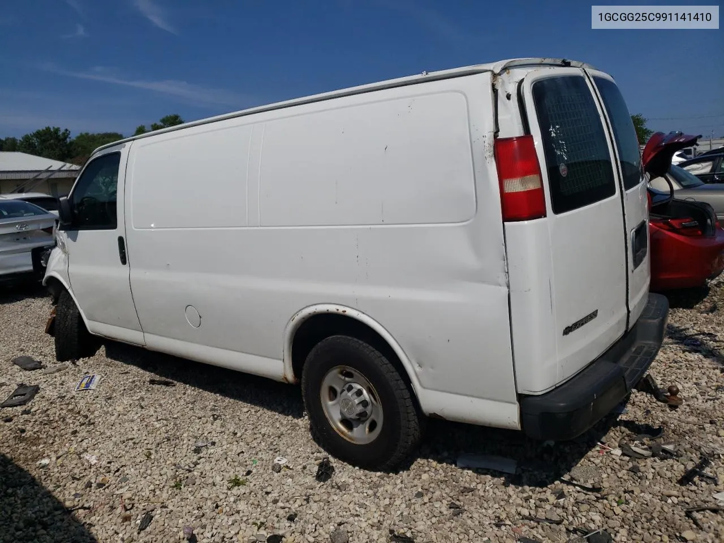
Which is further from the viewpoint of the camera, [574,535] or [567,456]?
[567,456]

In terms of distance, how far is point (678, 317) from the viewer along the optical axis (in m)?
5.59

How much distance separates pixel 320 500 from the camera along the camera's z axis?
3156 millimetres

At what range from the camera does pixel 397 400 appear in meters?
3.02

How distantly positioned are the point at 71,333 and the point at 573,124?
203 inches

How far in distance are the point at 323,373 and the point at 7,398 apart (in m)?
3.40

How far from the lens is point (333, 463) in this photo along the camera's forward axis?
3.51 metres

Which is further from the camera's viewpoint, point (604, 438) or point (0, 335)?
point (0, 335)

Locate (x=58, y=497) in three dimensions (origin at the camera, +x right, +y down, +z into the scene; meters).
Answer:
(-1.87, 1.40, 3.41)

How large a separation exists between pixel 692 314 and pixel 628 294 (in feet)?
9.97

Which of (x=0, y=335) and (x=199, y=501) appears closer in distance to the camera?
(x=199, y=501)

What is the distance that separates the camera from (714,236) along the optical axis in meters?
5.44

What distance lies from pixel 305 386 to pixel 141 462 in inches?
51.0

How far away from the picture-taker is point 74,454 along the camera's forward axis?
3904 mm

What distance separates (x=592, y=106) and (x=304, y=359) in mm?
2302

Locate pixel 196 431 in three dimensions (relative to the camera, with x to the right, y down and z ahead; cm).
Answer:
(-123, 119, 411)

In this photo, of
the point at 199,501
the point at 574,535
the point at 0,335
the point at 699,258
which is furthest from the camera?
the point at 0,335

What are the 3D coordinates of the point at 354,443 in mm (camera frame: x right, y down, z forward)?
(-46, 1045, 3352)

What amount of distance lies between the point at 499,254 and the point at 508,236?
0.10 meters

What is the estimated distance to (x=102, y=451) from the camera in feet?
12.9

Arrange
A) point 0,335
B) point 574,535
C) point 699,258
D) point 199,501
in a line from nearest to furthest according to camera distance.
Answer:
point 574,535 < point 199,501 < point 699,258 < point 0,335

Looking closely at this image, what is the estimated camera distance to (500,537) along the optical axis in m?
2.74

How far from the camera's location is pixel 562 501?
9.66 feet
